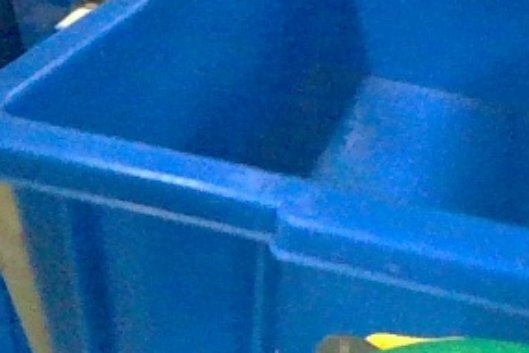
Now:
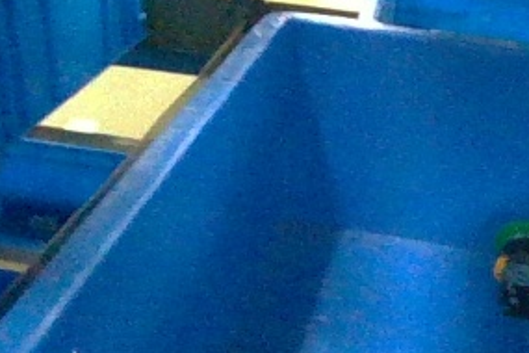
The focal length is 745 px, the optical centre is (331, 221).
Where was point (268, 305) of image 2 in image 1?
[297, 121]
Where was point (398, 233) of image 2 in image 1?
[414, 80]
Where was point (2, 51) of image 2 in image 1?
out of view
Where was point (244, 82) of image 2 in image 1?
out of view
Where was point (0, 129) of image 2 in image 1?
out of view
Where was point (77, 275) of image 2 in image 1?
out of view
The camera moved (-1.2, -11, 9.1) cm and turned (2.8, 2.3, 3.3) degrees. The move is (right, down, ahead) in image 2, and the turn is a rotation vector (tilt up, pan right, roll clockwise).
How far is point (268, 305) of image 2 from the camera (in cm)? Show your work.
Match in image 1: (297, 121)
Lens distortion: small
Corrected for the turn = (297, 121) rotated by (-2.8, -2.3, -3.3) degrees = (263, 161)
Parallax in y = 161 - 305 = -144 px
Pixels from centre = 161 - 221 = -60 px
Depth = (focal length × move down - pixels from centre × move ahead) / parallax = (745 × (-11) - (-60) × 9.1) / (-144) = (-8195 - (-546)) / (-144) = -7649 / (-144) = 53.1 cm
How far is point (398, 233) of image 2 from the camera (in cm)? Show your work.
Match in image 1: (414, 80)
Lens distortion: small
Corrected for the turn = (414, 80) rotated by (-2.8, -2.3, -3.3) degrees = (376, 114)
Parallax in y = 114 - 233 = -119 px
Pixels from centre = 114 - 221 = -107 px
Depth = (focal length × move down - pixels from centre × move ahead) / parallax = (745 × (-11) - (-107) × 9.1) / (-119) = (-8195 - (-973.7)) / (-119) = -7221.3 / (-119) = 60.7 cm
